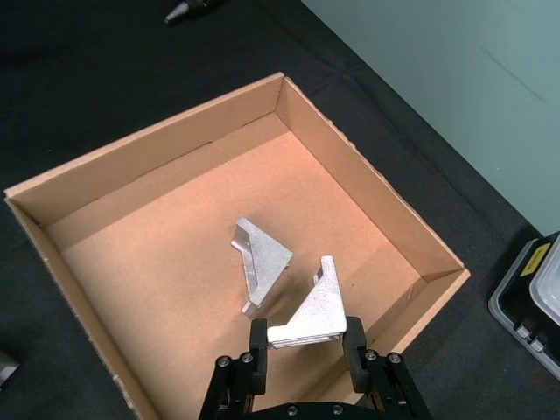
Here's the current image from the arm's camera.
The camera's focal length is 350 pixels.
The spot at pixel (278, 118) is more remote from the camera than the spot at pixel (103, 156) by 92 mm.
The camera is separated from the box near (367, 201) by 265 mm.
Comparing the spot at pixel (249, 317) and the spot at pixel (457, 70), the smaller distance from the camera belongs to the spot at pixel (249, 317).
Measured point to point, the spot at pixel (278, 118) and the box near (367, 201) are 105 mm apart.
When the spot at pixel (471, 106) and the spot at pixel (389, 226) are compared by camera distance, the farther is the spot at pixel (471, 106).
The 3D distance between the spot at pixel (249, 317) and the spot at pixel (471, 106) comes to 547 mm.
